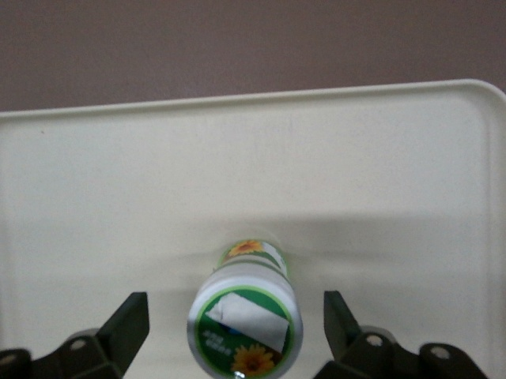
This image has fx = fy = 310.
Do you need to move left to be aligned with the cream-beige tray at (394, 173)?
No
How far in the gripper's pointing direction does the cream-beige tray at (394, 173) lie beyond the fingertips? I need it in centimetres. Reply in plain English.
The cream-beige tray at (394, 173) lies ahead of the gripper tips, along the gripper axis, by 7.1 cm.
How far are the tips of the gripper jaws from the green gum at (244, 321)? I need it in centimetres. Reply in plain English.
The straight-line distance between the gripper tips and the green gum at (244, 321) is 1.7 cm.
wrist cam: the cream-beige tray at (394, 173) above or below the jaws' center line, how far
I need it in centimetres. Reply in plain English.
In the wrist camera image, the vertical offset of the cream-beige tray at (394, 173) from the gripper's pointing line is 5.7 cm up.
